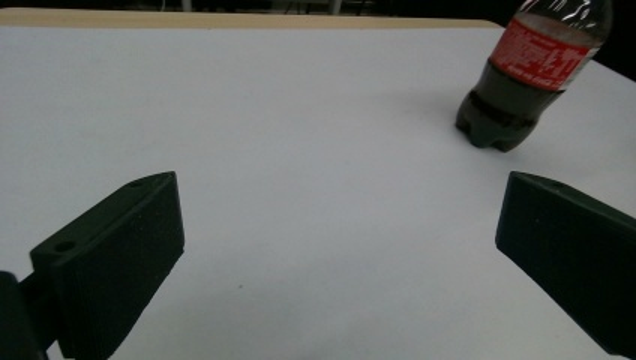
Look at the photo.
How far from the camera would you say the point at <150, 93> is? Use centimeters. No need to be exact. 24 cm
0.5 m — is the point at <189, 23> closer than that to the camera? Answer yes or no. yes
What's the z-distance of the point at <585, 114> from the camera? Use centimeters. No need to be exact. 37 cm
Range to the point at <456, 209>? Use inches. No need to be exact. 9 in
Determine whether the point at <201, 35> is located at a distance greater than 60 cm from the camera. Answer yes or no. no
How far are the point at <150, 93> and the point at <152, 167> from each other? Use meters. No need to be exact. 0.08 m
